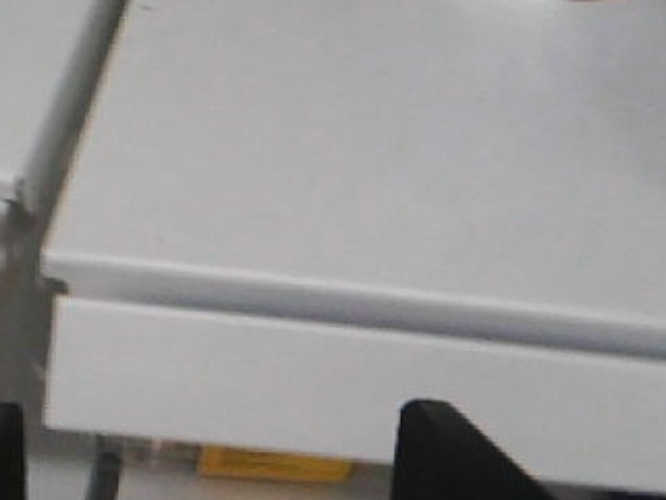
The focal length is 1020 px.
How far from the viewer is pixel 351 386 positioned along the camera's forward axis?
19.7 centimetres

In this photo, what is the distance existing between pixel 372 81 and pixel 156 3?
63 millimetres

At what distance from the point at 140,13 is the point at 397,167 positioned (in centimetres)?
8.5

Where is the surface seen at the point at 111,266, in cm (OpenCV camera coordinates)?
(-4.2, 0.3, 19.2)

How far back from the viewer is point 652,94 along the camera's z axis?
26.9cm

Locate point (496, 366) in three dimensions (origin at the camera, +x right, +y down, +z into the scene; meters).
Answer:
(0.030, 0.021, 0.195)

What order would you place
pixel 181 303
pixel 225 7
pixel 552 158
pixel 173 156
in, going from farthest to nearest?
pixel 225 7 > pixel 552 158 > pixel 173 156 > pixel 181 303

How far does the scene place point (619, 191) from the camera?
0.775 ft

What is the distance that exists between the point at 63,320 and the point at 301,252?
49 mm

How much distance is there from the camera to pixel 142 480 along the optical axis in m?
0.505

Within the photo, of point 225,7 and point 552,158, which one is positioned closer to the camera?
point 552,158

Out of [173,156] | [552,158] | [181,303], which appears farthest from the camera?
[552,158]

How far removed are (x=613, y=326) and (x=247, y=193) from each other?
76 mm

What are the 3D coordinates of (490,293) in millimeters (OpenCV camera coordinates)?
(30, 8, 203)

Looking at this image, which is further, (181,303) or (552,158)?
(552,158)

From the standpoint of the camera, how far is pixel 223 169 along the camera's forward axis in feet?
0.726

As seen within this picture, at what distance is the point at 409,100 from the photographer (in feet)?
0.832

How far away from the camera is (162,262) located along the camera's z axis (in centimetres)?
19.5

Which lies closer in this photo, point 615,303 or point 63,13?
point 615,303

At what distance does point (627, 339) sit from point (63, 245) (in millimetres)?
108

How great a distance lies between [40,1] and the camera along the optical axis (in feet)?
0.863

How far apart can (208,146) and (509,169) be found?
2.68 inches

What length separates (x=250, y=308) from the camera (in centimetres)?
19.6
